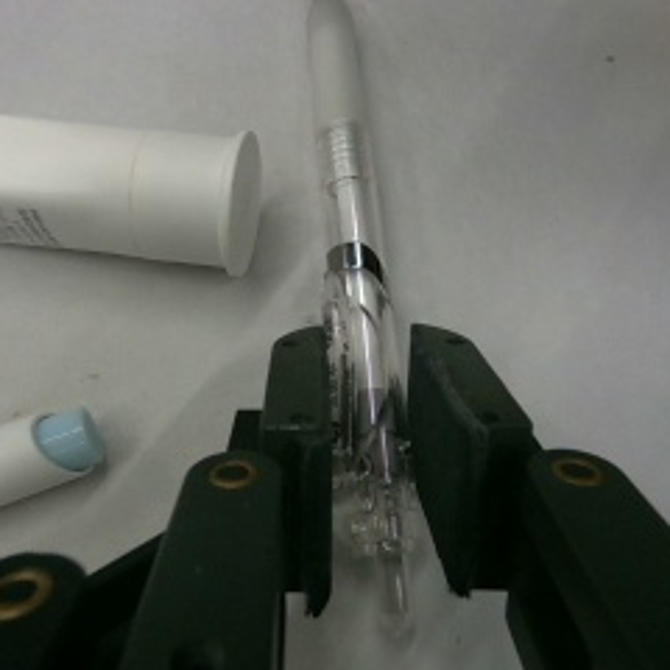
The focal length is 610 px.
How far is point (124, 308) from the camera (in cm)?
12.2
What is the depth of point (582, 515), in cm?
6.1
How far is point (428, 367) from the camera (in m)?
0.086
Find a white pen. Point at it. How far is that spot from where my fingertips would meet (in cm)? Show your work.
Where the fingertips would meet: at (369, 375), depth ≈ 11.4 cm
White pen: at (355, 305), depth ≈ 9.4 cm
Forward = object depth − fingertip depth = 9.4 − 11.4 = -2.0 cm
Right of the fingertips ≈ -0.4 cm
Down from the fingertips ≈ -1.2 cm
Straight-line distance = √(forward² + right² + down²) = √((-2.0)² + (-0.4)² + (-1.2)²) = 2.4 cm
